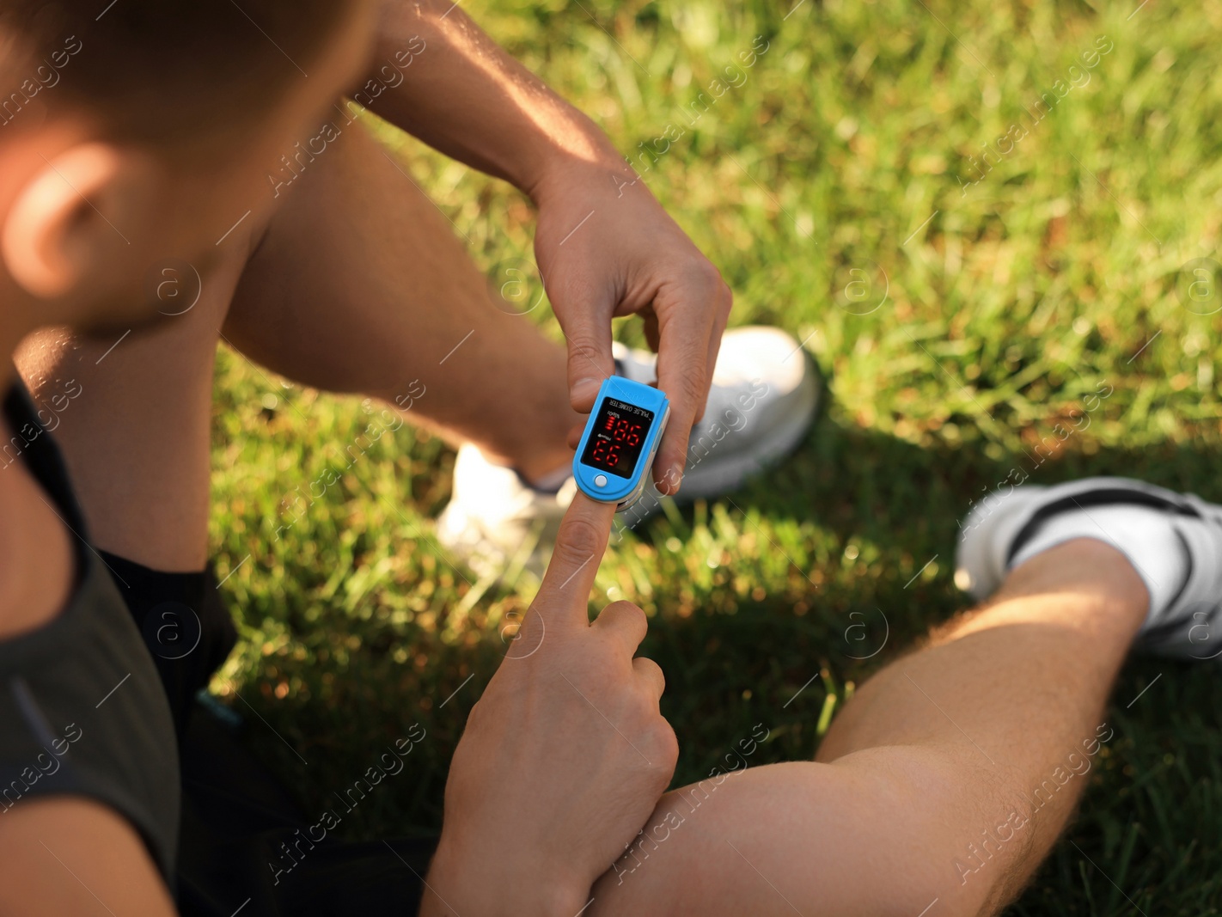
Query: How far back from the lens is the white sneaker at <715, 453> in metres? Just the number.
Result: 0.917
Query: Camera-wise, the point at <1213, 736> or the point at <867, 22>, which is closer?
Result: point at <1213, 736>
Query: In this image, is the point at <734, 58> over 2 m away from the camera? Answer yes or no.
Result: No
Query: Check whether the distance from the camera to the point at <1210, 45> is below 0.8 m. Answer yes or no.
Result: No
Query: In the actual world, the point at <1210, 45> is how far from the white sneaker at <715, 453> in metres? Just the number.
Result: 0.530
